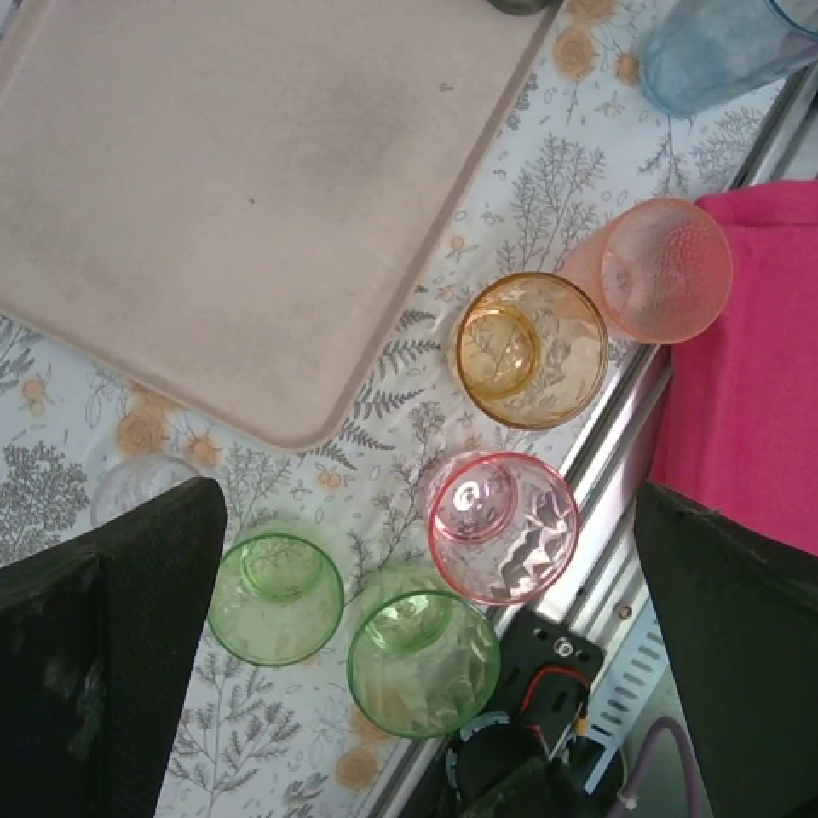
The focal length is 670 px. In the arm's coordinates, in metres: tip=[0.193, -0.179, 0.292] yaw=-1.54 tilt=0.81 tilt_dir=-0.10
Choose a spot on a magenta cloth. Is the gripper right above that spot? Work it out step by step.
Magenta cloth: at (796, 430)
Where the gripper would land: (369, 411)
Gap right in the image ≈ 0.271 m
Gap up in the image ≈ -0.011 m
Image right, in the arm's axes = (cos(yaw), sin(yaw)) = (cos(-1.54), sin(-1.54)) = (0.031, -1.000)
Image up, in the arm's axes = (-sin(yaw), cos(yaw)) = (1.000, 0.031)
Move = gap right × image right + gap up × image up = 0.271 × (0.031, -1.000) + (-0.011) × (1.000, 0.031) = (-0.003, -0.271) m
New position = tip + move = (0.193, -0.179) + (-0.003, -0.271) = (0.190, -0.450) m
Distance to move = √((-0.003)² + (-0.271)²) = 0.271 m
Lined up (within 0.02 m)? 0.271 ≥ 0.02, so no
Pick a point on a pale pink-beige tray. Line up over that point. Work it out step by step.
Pale pink-beige tray: at (207, 191)
Where the gripper would land: (369, 411)
Gap right in the image ≈ -0.098 m
Gap up in the image ≈ 0.135 m
Image right, in the arm's axes = (cos(yaw), sin(yaw)) = (cos(-1.54), sin(-1.54)) = (0.031, -1.000)
Image up, in the arm's axes = (-sin(yaw), cos(yaw)) = (1.000, 0.031)
Move = gap right × image right + gap up × image up = -0.098 × (0.031, -1.000) + 0.135 × (1.000, 0.031) = (0.132, 0.102) m
New position = tip + move = (0.193, -0.179) + (0.132, 0.102) = (0.325, -0.077) m
Distance to move = √(0.132² + 0.102²) = 0.167 m
Lined up before moving (within 0.02 m)? 0.167 ≥ 0.02, so no
